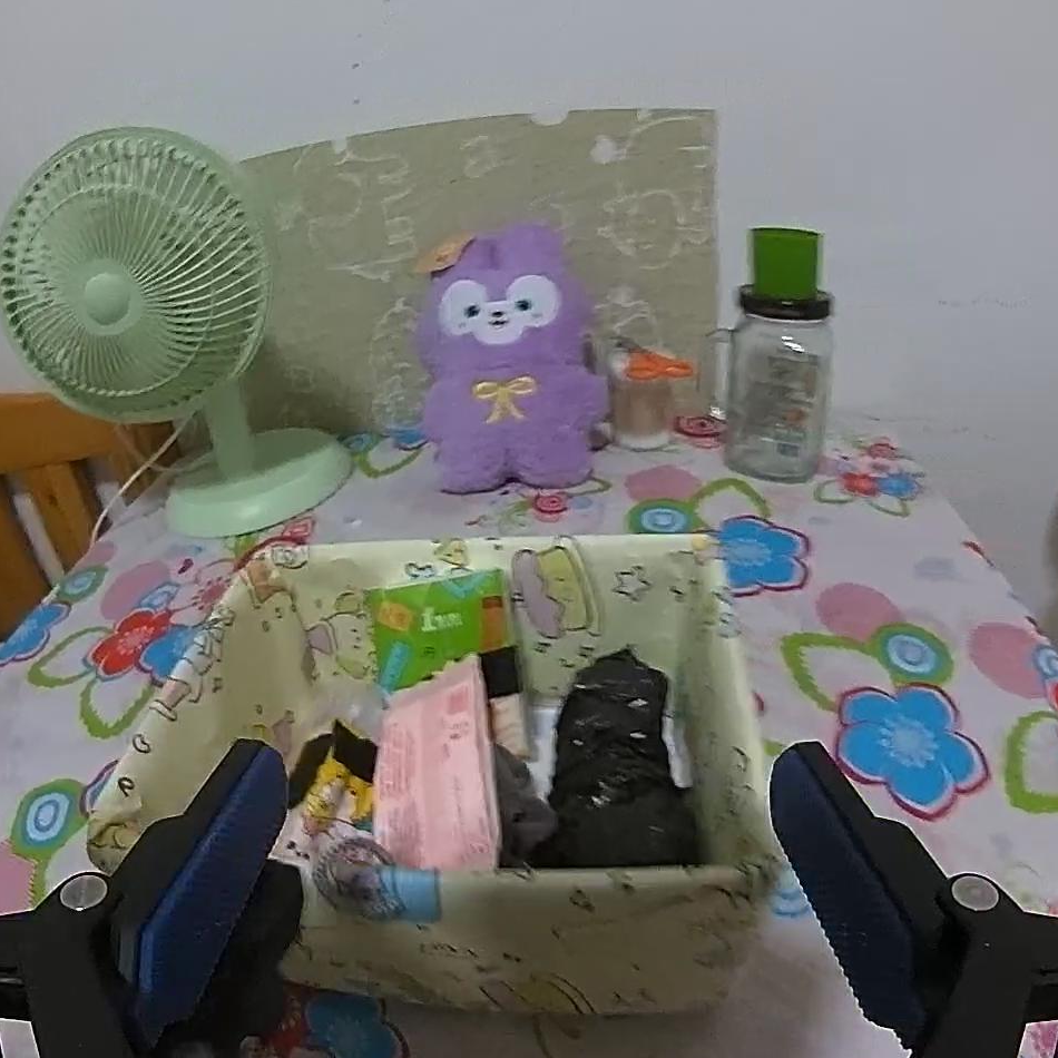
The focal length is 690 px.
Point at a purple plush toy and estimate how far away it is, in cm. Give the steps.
Position in the image: (517, 402)
Edges: (423, 361), (582, 353)
Apparent size = √((582 − 423)² + (361 − 353)²) = 159 px
Physical size ≈ 12.4 cm
Depth = focal length × physical size / apparent size = 690 × 12.4 / 159 = 53.8 cm
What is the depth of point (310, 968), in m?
0.18
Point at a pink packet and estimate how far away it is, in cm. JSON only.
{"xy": [436, 814], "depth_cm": 19.0}
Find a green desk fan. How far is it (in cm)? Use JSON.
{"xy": [133, 272], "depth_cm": 35.3}
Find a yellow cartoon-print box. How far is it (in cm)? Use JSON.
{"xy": [634, 940], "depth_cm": 15.7}
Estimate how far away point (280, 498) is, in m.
0.52
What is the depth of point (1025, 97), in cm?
40.1
